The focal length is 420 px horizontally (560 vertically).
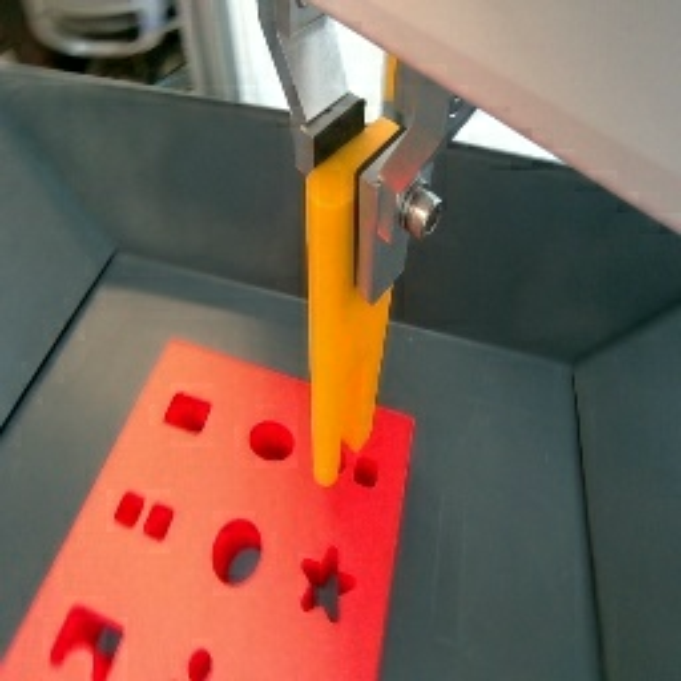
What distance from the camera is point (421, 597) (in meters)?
0.325

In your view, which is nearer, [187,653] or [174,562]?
[187,653]

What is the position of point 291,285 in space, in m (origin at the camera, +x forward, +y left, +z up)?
(0.468, 0.047, 0.046)

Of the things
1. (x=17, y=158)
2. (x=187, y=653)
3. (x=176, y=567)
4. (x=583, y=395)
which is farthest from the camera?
(x=17, y=158)

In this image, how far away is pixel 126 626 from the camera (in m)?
0.269

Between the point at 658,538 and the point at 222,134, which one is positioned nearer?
the point at 658,538

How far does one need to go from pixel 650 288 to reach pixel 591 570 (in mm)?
192

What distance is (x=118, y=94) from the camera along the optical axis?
1.296ft

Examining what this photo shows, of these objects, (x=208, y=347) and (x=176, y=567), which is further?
(x=208, y=347)

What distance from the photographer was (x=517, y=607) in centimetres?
32.1

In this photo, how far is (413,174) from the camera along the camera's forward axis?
112mm

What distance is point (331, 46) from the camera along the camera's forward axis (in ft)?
0.393

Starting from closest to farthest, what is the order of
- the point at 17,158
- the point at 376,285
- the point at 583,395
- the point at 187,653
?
the point at 376,285
the point at 187,653
the point at 583,395
the point at 17,158

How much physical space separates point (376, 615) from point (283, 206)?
29.3cm

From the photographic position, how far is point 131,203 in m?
0.461

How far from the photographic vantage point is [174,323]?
45.5 centimetres

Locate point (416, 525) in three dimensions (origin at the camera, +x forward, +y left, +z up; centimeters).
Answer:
(35.2, -7.1, -11.8)

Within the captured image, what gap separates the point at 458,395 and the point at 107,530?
31.7 cm

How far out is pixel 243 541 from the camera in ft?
1.063

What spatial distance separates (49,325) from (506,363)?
0.483 m

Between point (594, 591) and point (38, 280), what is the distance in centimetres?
56.6

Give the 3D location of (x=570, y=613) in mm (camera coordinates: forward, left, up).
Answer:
(320, -185, -160)
